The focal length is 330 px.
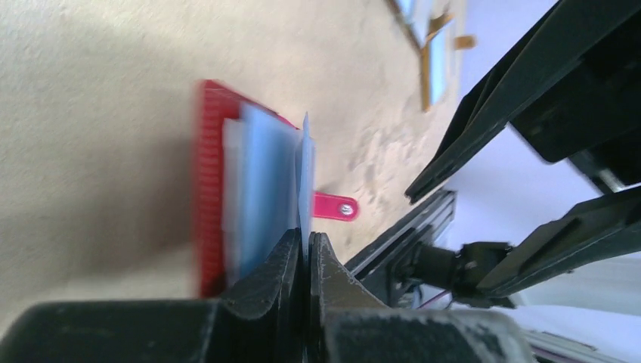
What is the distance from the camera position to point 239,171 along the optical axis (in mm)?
107

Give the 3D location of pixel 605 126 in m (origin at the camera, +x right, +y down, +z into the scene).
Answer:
(0.127, -0.025, 0.146)

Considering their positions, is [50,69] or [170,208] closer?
[50,69]

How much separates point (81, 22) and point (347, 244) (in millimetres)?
278

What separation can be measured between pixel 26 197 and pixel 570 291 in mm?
502

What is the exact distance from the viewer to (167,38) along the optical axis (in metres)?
0.15

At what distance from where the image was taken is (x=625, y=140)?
5.91 inches

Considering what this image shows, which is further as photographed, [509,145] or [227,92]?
[509,145]

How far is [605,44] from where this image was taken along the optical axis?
13.0 centimetres

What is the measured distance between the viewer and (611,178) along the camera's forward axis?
6.29 inches

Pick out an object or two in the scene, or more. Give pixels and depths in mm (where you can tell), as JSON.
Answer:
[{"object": "thin light blue sheet", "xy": [306, 173]}, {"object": "holder", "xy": [207, 189], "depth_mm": 100}]

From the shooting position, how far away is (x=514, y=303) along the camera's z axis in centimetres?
42.5

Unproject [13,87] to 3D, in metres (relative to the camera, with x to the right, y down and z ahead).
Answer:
(-0.106, -0.032, 0.110)

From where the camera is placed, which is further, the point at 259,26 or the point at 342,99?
the point at 342,99

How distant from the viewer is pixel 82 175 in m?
0.13

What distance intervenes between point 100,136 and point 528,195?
0.75 meters

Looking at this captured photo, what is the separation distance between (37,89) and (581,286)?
51.2cm

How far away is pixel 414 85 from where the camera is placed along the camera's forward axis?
1.457 ft
